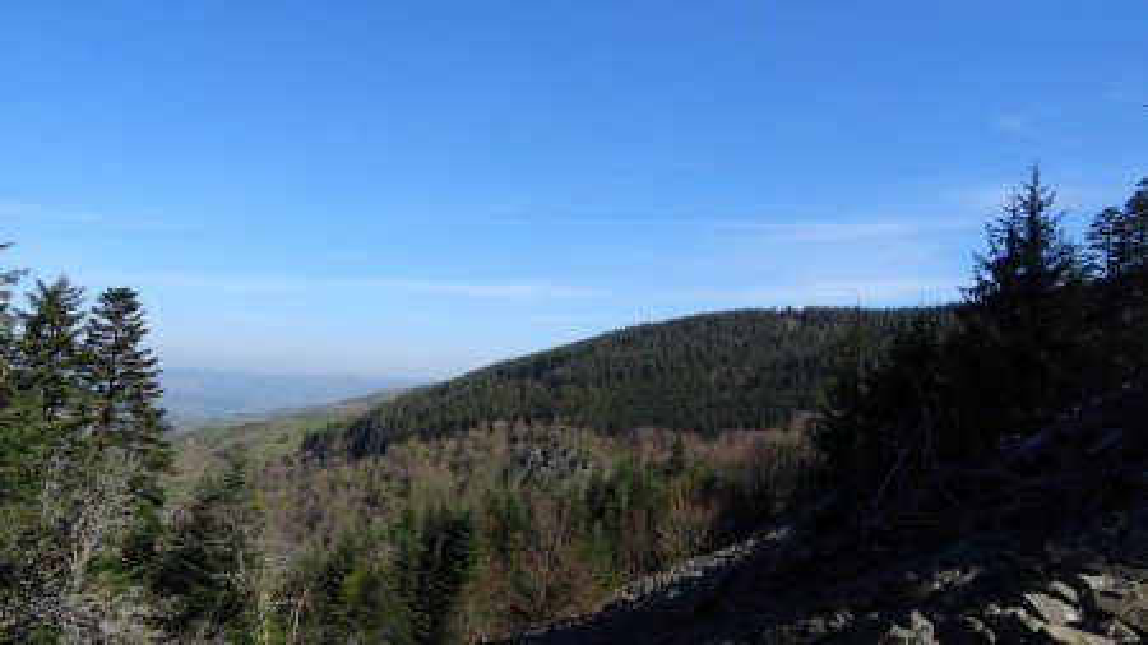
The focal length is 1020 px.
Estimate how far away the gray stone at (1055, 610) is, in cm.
662.5
